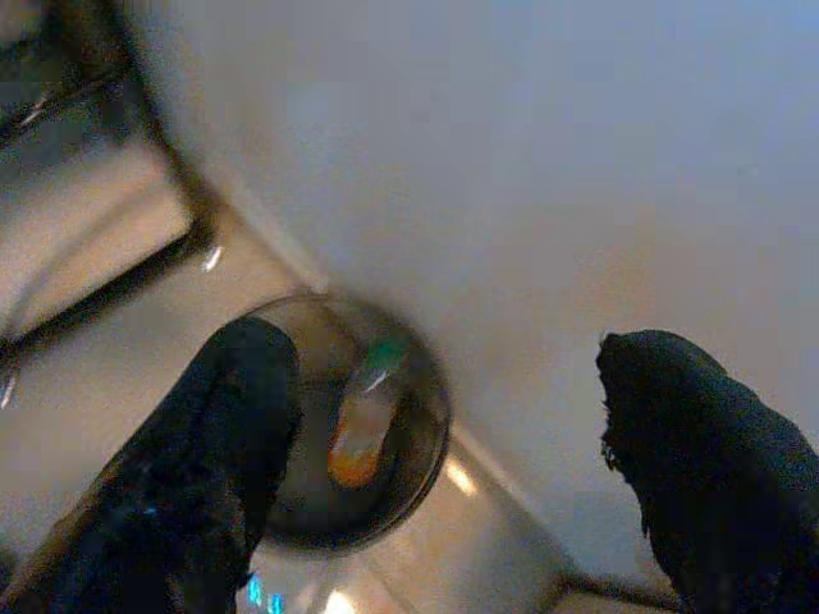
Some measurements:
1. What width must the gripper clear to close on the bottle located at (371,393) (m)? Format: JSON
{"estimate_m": 0.062}
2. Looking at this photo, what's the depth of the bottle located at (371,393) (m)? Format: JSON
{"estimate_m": 0.587}
